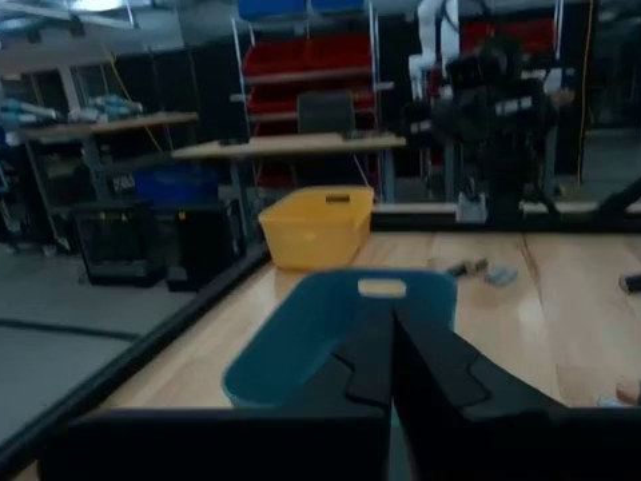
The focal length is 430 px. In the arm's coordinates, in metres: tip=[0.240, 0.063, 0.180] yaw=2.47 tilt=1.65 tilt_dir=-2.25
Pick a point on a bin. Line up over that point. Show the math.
Bin: pixel (326, 306)
Spot straight below the gripper: below the image
Gap right in the image ~ -0.040 m
Gap up in the image ~ 0.294 m
Image right, in the arm's axes = (cos(yaw), sin(yaw)) = (cos(2.47), sin(2.47)) = (-0.783, 0.622)
Image up, in the arm's axes = (-sin(yaw), cos(yaw)) = (-0.622, -0.783)
Move = gap right * image right + gap up * image up = -0.040 * (-0.783, 0.622) + 0.294 * (-0.622, -0.783) = (-0.152, -0.255) m
New position = tip + move = (0.240, 0.063) + (-0.152, -0.255) = (0.088, -0.192) m
Length of the move = sqrt((-0.152)**2 + (-0.255)**2) = 0.297 m
Lined up already (within 0.02 m)? 0.297 >= 0.02, so no
